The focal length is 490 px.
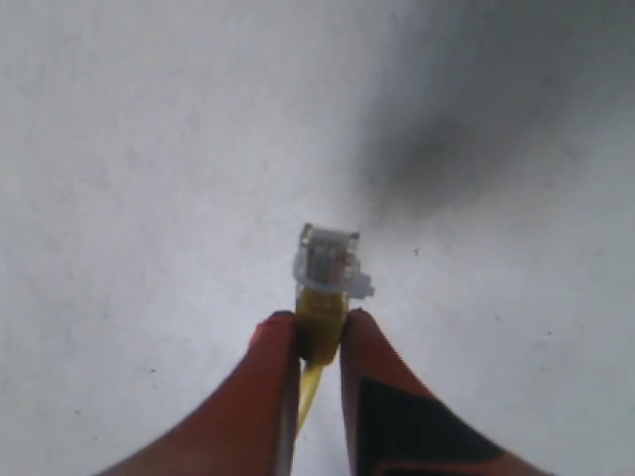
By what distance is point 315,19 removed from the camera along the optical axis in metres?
0.13

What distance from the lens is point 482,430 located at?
0.532ft

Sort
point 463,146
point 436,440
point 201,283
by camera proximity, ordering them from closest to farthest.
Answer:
point 436,440
point 463,146
point 201,283

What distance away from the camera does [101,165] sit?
0.16 meters

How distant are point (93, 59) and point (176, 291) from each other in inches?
3.14

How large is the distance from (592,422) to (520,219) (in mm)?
71

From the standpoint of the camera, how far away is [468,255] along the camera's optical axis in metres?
0.14

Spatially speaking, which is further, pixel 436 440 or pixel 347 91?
pixel 347 91

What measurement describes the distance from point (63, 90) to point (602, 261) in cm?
16.8

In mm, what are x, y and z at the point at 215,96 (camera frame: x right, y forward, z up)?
(-30, 145, 35)

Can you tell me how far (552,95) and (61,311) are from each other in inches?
7.17

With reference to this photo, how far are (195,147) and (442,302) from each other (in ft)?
0.29

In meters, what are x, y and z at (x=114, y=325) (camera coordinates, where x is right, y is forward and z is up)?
(-0.075, 0.184, -0.041)

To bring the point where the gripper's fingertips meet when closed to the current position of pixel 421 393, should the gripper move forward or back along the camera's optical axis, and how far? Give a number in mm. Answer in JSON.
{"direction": "back", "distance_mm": 39}

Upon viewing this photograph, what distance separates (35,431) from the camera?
0.709 ft

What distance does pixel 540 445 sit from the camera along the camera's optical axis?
159mm

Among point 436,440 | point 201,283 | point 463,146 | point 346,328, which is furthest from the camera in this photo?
point 201,283

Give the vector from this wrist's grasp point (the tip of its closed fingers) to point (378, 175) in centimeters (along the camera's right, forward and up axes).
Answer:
(1.6, 2.2, 4.4)

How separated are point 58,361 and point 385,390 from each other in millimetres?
166

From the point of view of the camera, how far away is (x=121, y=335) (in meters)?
0.18

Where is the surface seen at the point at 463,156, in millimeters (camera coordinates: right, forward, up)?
(40, 134, 16)

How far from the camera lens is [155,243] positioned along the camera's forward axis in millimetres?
168

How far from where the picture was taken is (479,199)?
0.14m

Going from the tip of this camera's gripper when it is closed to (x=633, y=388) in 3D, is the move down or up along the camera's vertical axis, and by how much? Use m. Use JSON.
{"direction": "down", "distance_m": 0.019}

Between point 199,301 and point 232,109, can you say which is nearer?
point 232,109

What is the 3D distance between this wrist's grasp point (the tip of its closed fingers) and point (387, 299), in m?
0.04

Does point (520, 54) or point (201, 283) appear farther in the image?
point (201, 283)
